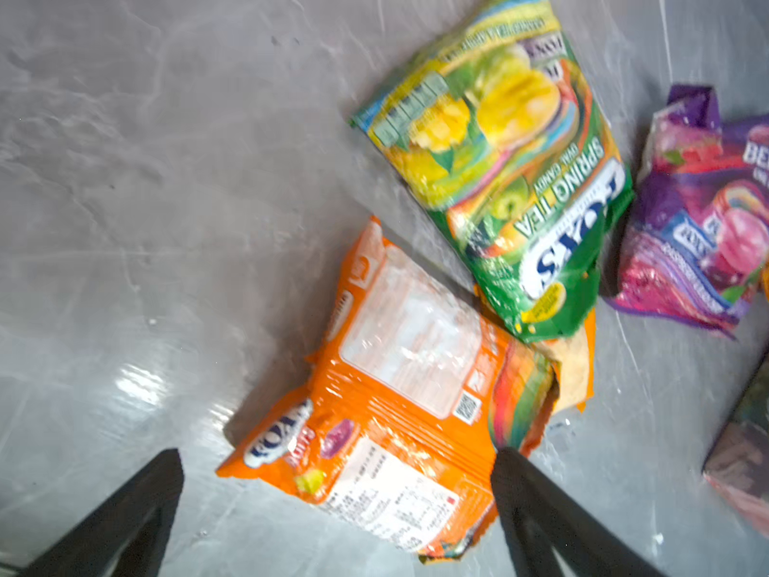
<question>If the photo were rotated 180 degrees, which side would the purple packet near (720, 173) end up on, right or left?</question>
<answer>Left.</answer>
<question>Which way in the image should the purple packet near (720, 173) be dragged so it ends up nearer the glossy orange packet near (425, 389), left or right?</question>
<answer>Left.</answer>
